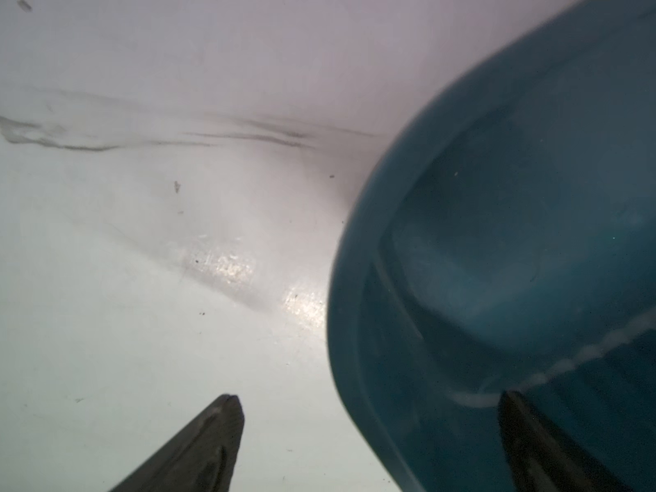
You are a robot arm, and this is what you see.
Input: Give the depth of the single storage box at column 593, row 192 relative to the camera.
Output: ~10.9 centimeters
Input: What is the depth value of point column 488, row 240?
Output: ~11.5 centimeters
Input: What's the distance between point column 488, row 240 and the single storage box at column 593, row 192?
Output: ~4.9 centimeters
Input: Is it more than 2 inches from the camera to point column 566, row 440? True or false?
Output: true
